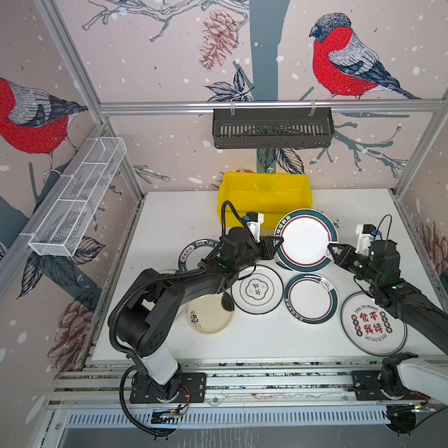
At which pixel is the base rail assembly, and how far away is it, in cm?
(239, 396), 73.1 cm
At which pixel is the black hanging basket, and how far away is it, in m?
(261, 128), 1.097 m
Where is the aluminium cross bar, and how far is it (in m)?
(398, 104), 0.953 m
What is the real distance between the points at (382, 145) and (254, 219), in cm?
68.3
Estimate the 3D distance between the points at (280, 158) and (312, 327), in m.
0.682
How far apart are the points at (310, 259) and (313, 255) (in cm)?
1.5
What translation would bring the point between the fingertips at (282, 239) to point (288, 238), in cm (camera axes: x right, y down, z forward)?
1.8, -0.5, 0.2
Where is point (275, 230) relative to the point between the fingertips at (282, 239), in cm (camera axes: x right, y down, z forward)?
-2.2, -3.0, -0.7
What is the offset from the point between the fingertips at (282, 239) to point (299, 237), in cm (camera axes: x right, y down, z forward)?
5.4, -0.7, 0.3
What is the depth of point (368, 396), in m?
0.722
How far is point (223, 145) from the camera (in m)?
0.947
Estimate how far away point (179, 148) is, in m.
1.129
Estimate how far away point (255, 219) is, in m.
0.809
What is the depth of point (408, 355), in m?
0.666
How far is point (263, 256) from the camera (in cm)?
79.5
